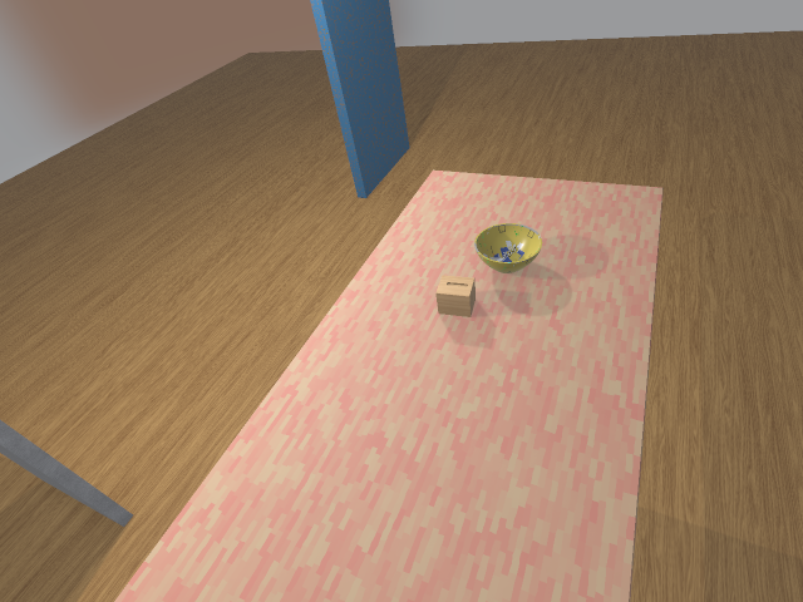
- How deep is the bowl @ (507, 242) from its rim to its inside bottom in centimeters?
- Approx. 5.8 centimetres
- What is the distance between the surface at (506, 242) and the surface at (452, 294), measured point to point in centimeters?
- Approx. 21.5 centimetres
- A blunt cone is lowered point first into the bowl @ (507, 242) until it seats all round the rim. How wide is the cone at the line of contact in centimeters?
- Approx. 12.5 centimetres
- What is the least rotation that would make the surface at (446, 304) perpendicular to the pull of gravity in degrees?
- Approx. 90°
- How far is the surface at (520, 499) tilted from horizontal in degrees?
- Approx. 0°
